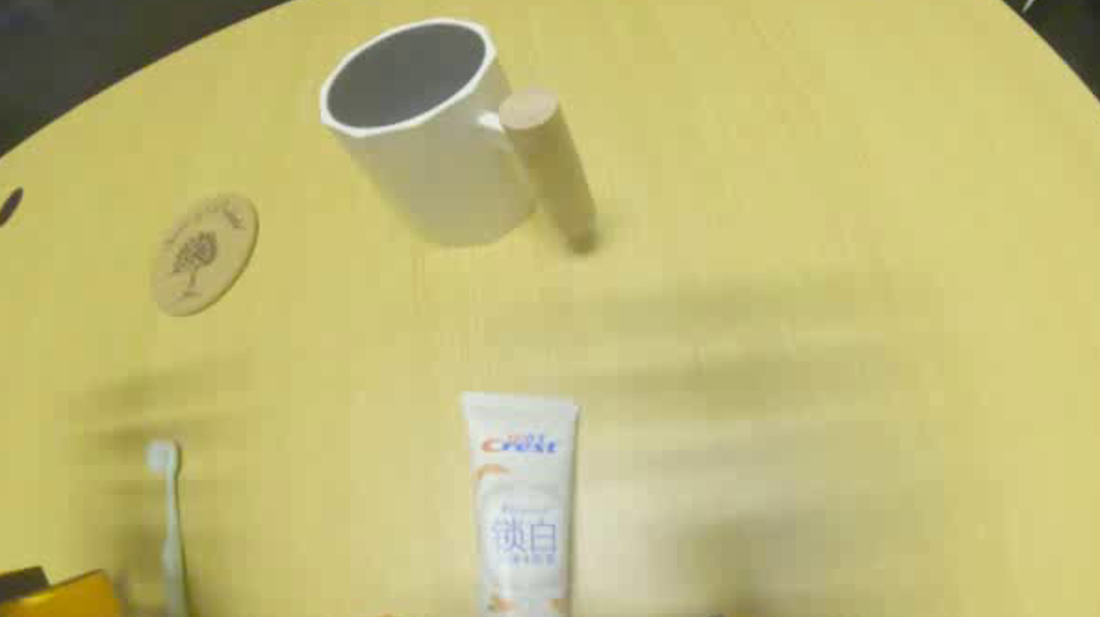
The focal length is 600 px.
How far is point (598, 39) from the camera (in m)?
0.34
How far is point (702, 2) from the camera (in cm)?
33.8
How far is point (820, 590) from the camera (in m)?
0.21
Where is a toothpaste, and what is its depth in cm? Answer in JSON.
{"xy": [522, 558], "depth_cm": 21.6}
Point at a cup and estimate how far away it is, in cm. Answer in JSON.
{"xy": [425, 130], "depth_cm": 21.4}
